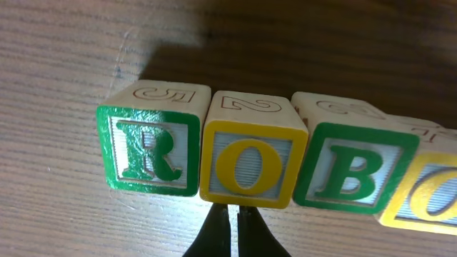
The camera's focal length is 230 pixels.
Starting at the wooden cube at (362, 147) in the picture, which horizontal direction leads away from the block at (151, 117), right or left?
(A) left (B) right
(B) right
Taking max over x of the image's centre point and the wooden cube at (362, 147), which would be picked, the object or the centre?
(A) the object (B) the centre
(A) the object
